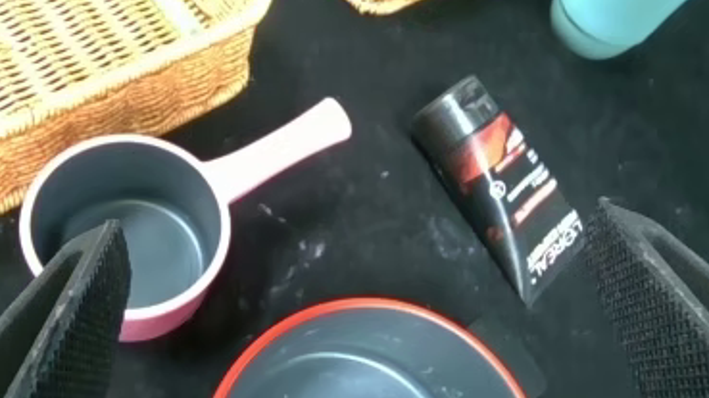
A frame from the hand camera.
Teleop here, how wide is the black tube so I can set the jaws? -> roughly 56 mm
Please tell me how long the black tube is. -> roughly 126 mm
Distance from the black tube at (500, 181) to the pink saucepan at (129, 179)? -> roughly 203 mm
